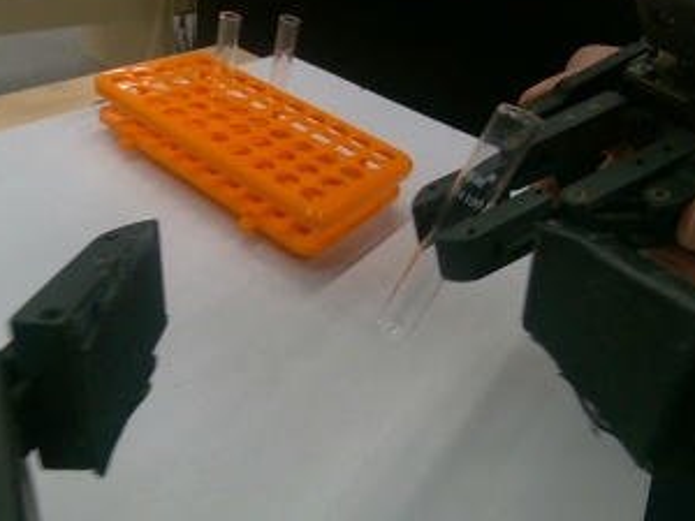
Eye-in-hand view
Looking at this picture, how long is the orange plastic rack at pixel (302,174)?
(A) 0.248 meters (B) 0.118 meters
A
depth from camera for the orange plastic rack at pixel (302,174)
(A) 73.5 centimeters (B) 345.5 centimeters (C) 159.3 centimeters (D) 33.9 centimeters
D
